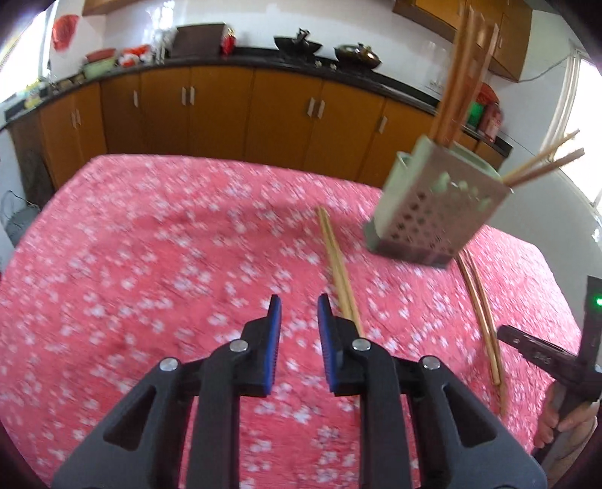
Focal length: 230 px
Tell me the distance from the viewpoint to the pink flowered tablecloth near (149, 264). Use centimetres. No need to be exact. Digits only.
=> 18
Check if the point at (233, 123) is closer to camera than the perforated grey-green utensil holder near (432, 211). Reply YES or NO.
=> NO
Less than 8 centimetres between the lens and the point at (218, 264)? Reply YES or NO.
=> NO
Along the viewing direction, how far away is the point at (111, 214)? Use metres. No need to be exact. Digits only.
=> 0.20
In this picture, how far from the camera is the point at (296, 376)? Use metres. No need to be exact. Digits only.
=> 0.15
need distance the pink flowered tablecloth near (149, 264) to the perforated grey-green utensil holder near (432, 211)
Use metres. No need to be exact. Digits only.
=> 0.27
